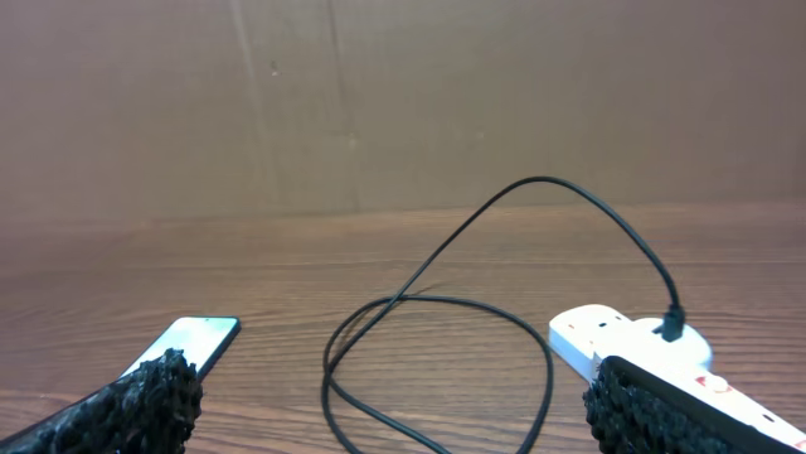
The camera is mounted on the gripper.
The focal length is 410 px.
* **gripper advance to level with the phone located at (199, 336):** 10 in.
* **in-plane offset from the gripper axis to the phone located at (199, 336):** 8 in left; 8 in down.
